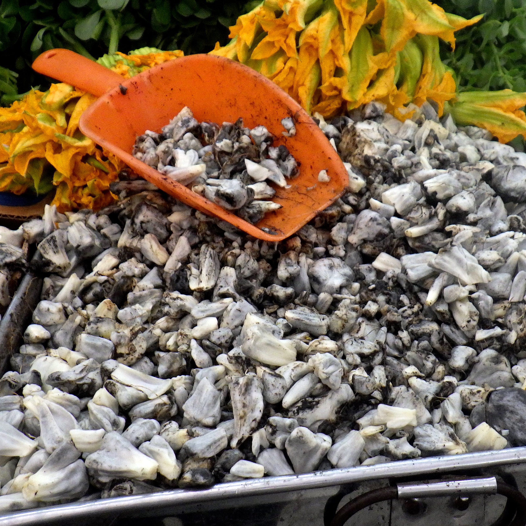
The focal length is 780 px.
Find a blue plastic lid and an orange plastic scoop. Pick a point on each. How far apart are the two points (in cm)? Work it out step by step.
Blue plastic lid: at (11, 198), depth ≈ 70.3 cm
Orange plastic scoop: at (209, 104), depth ≈ 65.8 cm
Difference in the image plane ≈ 20.0 cm
Depth difference = 70.3 - 65.8 = 4.5 cm
Straight-line distance = √(difference in the image plane² + depth difference²) = √(20.0² + 4.5²) = 20.5 cm
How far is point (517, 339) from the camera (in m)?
0.523
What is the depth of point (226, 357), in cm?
50.4
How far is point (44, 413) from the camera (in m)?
0.475
